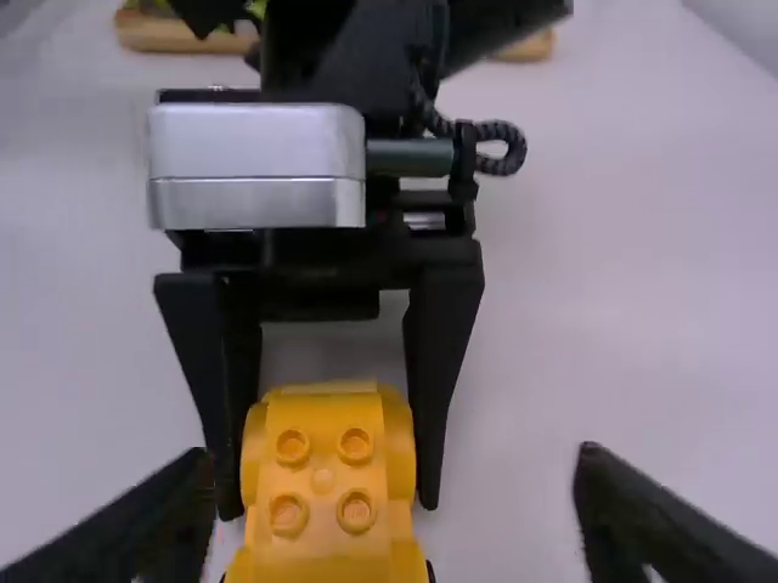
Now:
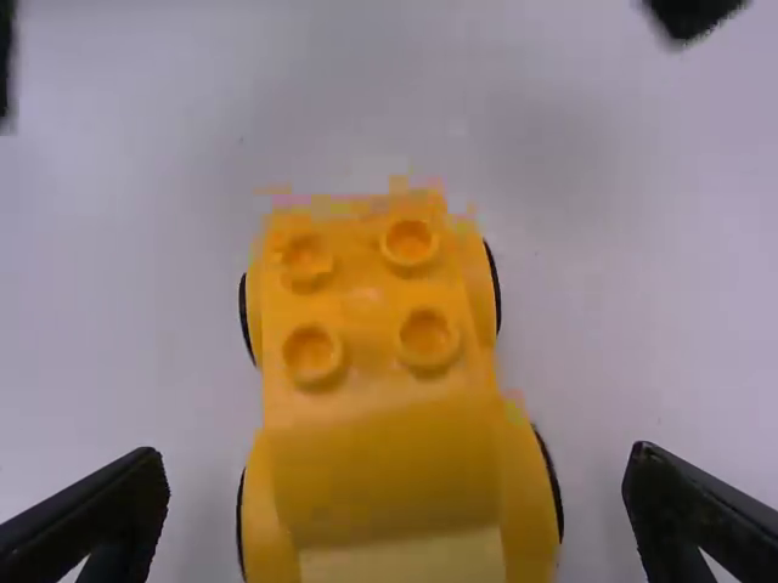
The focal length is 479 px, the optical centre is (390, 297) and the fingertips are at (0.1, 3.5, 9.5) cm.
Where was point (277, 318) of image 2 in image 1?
[269, 484]
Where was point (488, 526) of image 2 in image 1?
out of view
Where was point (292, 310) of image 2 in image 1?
[278, 480]
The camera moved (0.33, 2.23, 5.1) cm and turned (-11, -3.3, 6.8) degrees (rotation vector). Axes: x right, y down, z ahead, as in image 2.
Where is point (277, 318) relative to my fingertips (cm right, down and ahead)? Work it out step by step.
Match in image 1: (269, 484)
Lens distortion: small
Corrected for the turn = (269, 484) rotated by (11, 3.3, -6.8) degrees = (320, 393)
Parallax in y = 393 - 318 = 75 px
Pixels from centre = 393 - 297 = 96 px
Depth = (focal length × move down - pixels from centre × move ahead) / parallax = (479 × 2.23 - 96 × 5.1) / 75 = (1068.17 - 489.6) / 75 = 578.57 / 75 = 7.7 cm
Right of the camera = (x - centre x) × depth / focal length = (277 - 390) × 7.7 / 479 = -1.8 cm
Down from the camera = (y - centre y) × depth / focal length = (318 - 297) × 7.7 / 479 = 0.3 cm
Offset = (right, down, depth) - fingertips = (-1.8, 0.3, 7.7) - (0.1, 3.5, 9.5) = (-1.9, -3.2, -1.8) cm
Between the fingers? no
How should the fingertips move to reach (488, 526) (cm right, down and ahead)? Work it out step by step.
Match in image 1: out of view, so can't triangulate
Estimated depth ≈ 7.6 cm
Right of the camera = (x - centre x) × depth / focal length = (488 - 390) × 7.6 / 479 = 1.6 cm
Down from the camera = (y - centre y) × depth / focal length = (526 - 297) × 7.6 / 479 = 3.6 cm
Offset = (right, down, depth) - fingertips = (1.6, 3.6, 7.6) - (0.1, 3.5, 9.5) = (1.5, 0.1, -1.9) cm
Between the fingers? yes
